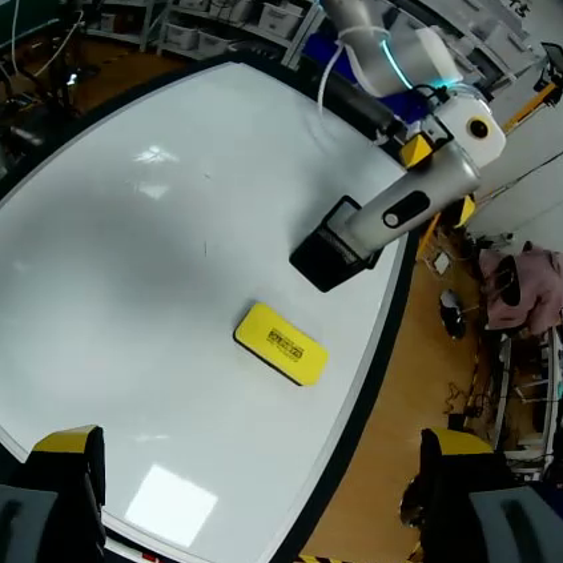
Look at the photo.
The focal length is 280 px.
Does the yellow eraser measure less than 27 mm from side to side?
=> No
The yellow eraser — how long is it in mm?
=> About 109 mm
Where along the depth axis is the yellow eraser, counting from the camera in mm?
=> About 310 mm
